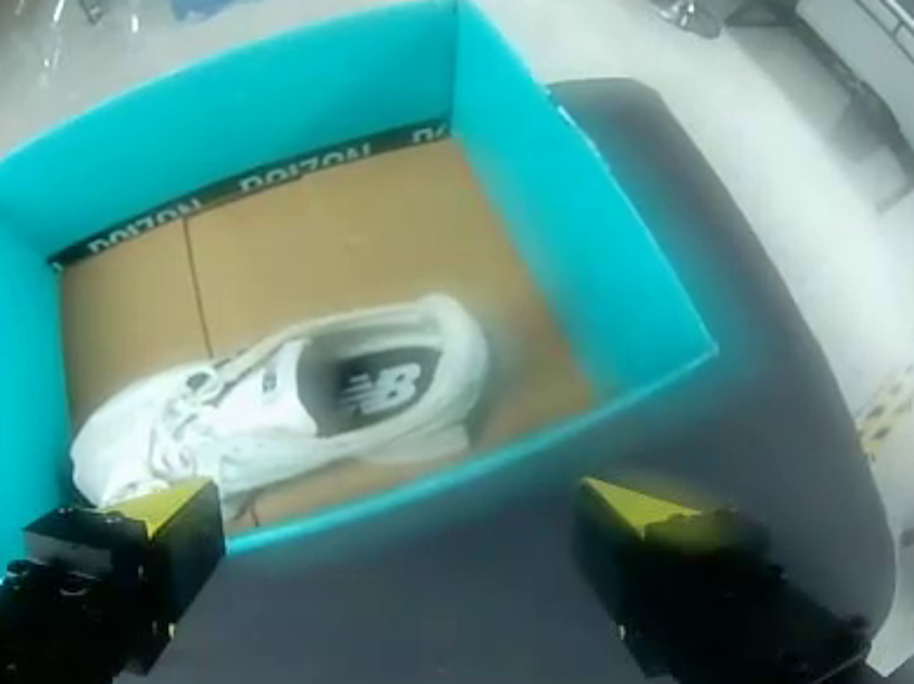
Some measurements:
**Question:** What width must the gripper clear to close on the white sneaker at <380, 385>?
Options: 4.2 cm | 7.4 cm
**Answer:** 7.4 cm

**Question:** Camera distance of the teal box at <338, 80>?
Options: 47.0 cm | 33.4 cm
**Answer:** 33.4 cm

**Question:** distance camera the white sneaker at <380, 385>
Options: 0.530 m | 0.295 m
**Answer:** 0.295 m

